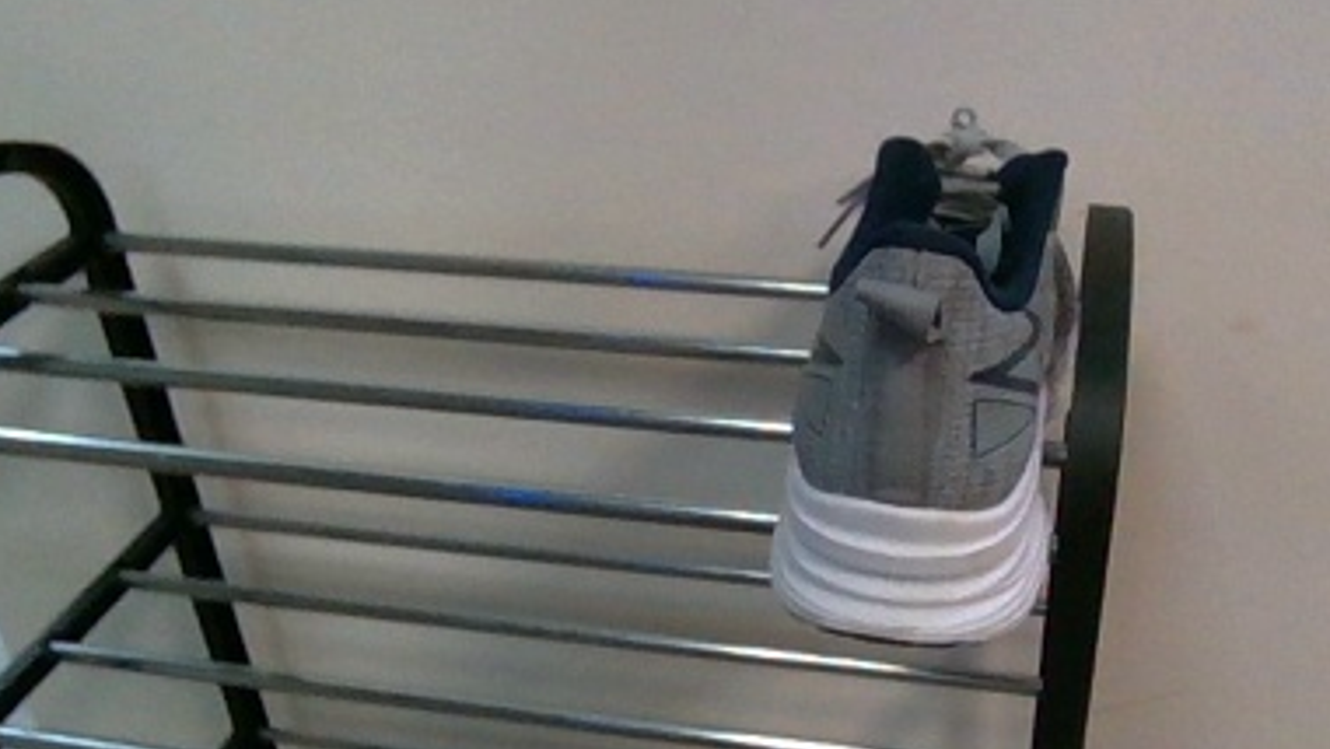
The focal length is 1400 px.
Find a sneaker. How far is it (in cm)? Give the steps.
Location: (911, 537)
Edge pixels: (804, 378), (1047, 404)
Size in the image = sqrt((1047 - 804)**2 + (404 - 378)**2) = 244 px
Actual size ~ 7.0 cm
Depth = focal length * actual size / size in the image = 1400 * 7.0 / 244 = 40.2 cm
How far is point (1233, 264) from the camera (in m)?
0.584
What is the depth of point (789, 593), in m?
0.400
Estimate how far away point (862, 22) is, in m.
0.546
